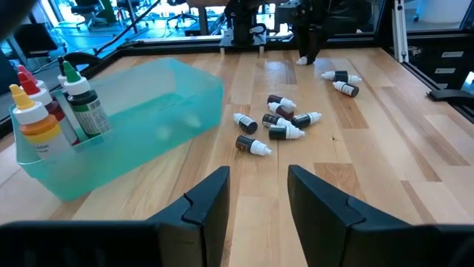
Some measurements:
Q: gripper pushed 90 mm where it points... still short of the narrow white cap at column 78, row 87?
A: Yes
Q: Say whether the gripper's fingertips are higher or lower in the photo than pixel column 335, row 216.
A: Higher
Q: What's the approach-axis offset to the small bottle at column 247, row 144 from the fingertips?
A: 190 mm
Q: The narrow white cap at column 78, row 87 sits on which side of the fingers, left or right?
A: Left
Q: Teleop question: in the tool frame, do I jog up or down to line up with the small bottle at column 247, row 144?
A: Down
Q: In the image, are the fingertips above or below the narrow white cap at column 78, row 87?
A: Below
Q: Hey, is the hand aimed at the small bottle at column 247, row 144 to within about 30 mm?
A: No
